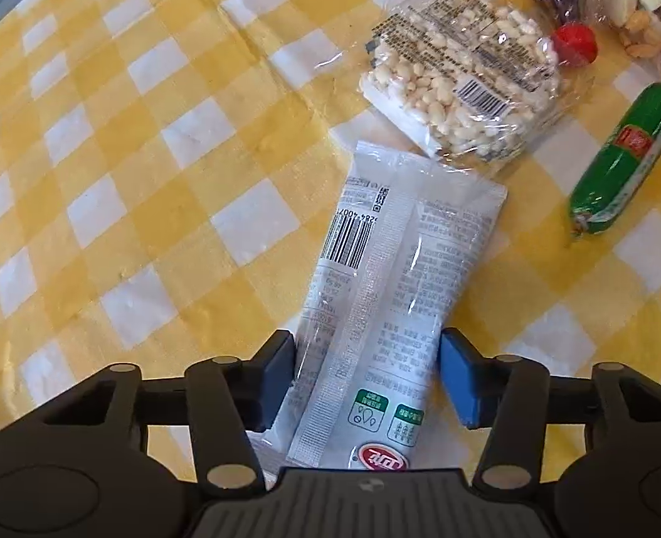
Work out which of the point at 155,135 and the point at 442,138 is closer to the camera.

The point at 442,138 sits closer.

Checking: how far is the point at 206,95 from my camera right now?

8.2 inches, roughly.

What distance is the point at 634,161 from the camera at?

Approximately 5.8 inches.

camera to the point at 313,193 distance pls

About 7.4 inches.

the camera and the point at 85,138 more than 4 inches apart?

Yes.

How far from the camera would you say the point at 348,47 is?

Maybe 8.0 inches.

